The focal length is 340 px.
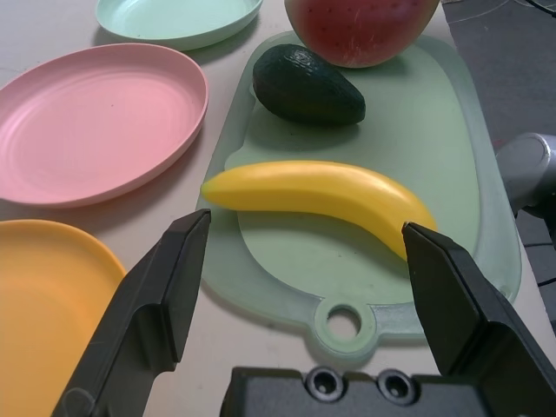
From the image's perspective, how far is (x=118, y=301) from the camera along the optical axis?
7.8cm

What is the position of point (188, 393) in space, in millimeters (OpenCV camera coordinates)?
(-44, 93, 172)

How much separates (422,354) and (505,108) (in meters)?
1.539

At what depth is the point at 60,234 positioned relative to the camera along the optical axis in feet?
0.681

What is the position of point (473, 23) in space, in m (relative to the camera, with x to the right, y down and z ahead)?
(1.023, -0.970, 1.752)

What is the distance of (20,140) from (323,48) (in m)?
0.269

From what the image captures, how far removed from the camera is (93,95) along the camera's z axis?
314 mm

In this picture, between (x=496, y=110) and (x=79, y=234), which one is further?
(x=496, y=110)

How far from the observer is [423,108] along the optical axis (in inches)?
11.03

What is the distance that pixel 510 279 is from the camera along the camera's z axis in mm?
194

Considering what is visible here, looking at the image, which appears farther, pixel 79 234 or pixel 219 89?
pixel 219 89

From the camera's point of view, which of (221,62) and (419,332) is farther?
(221,62)

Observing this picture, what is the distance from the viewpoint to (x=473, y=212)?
0.719 ft

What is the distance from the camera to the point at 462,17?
1793 mm

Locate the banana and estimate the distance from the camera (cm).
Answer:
[326,194], 20.1 cm

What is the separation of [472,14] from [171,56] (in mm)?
2075

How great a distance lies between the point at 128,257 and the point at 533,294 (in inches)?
9.64

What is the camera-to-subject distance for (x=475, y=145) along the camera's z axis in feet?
0.831
